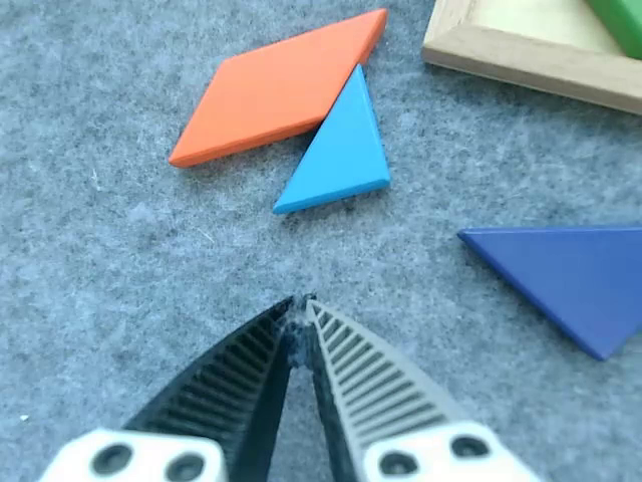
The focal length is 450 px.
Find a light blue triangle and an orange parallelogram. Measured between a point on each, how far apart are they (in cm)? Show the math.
Light blue triangle: pixel (341, 151), depth ≈ 12.6 cm
Orange parallelogram: pixel (276, 90), depth ≈ 13.0 cm
Difference across the image ≈ 2.6 cm
Depth difference = 13.0 − 12.6 = 0.4 cm
Distance = √(difference across the image² + depth difference²) = √(2.6² + 0.4²) = 2.6 cm
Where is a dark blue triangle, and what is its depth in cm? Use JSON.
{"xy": [572, 282], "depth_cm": 11.4}
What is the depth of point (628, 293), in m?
0.112
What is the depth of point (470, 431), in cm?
7.5
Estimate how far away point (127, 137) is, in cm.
14.6
